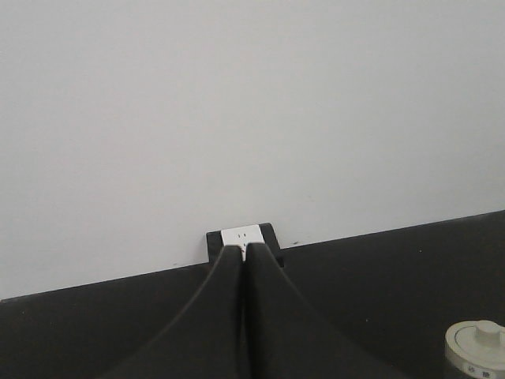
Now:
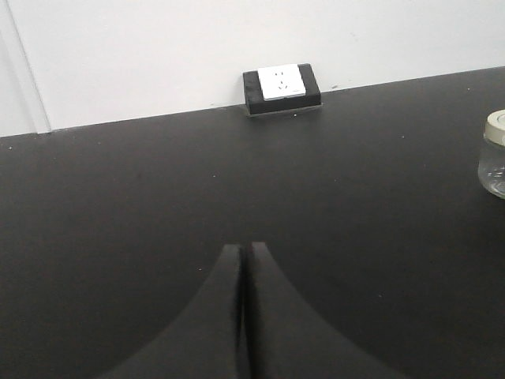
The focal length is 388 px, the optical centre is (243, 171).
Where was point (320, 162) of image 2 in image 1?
hidden
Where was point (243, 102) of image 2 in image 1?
[207, 260]
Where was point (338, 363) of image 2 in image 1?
on the gripper
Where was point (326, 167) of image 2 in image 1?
hidden
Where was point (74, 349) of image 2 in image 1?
out of view
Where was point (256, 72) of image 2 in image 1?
[219, 232]
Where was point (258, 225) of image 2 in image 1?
out of view
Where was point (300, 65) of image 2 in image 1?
[261, 225]
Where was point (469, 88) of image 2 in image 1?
[419, 248]
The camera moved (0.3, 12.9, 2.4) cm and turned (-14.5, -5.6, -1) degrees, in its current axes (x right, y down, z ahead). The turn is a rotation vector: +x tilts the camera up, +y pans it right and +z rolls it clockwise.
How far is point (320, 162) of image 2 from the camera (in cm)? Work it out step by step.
In image 1: hidden, so can't triangulate
Estimated depth ≈ 55.4 cm
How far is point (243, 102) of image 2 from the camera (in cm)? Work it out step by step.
In image 1: (207, 260)
Lens distortion: small
Corrected for the turn = (207, 260) rotated by (14.5, 5.6, 1) degrees = (245, 160)
Shift in y = 160 - 102 = 58 px
Pixels from centre = 160 - 171 = -11 px
Depth = (focal length * move down - pixels from centre * move ahead) / shift = (388 * 12.9 - (-11) * 2.4) / 58 = (5005.2 - (-26.4)) / 58 = 5031.6 / 58 = 86.8 cm
